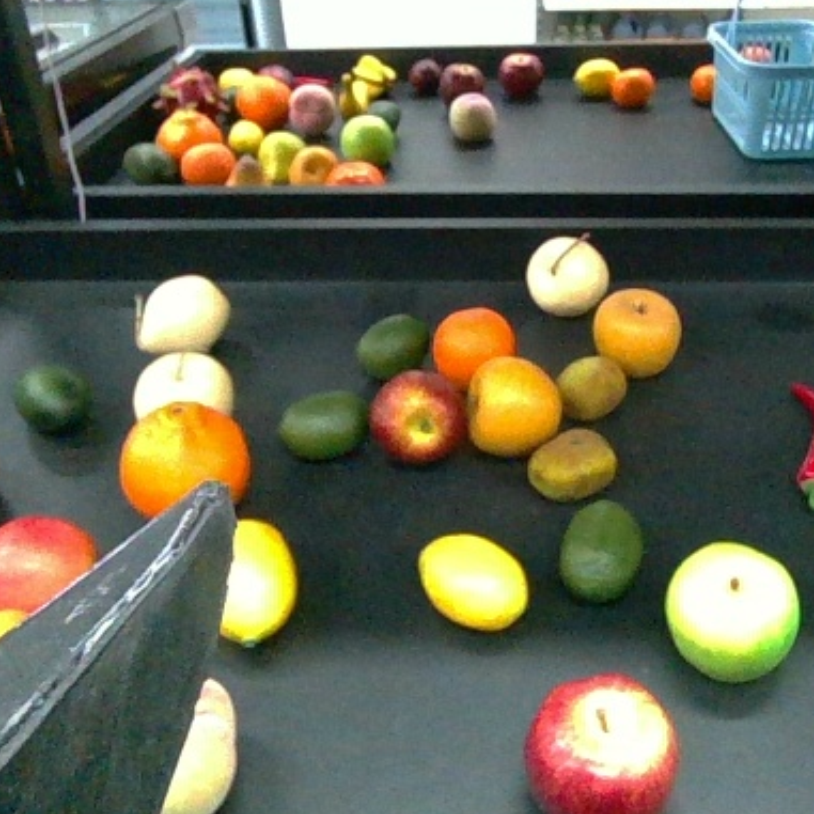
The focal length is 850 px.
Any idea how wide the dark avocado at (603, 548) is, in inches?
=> roughly 2.2 inches
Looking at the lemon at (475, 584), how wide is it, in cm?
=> roughly 8.0 centimetres
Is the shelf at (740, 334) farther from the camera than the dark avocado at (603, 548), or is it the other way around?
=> the shelf
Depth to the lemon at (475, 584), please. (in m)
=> roughly 0.563 metres
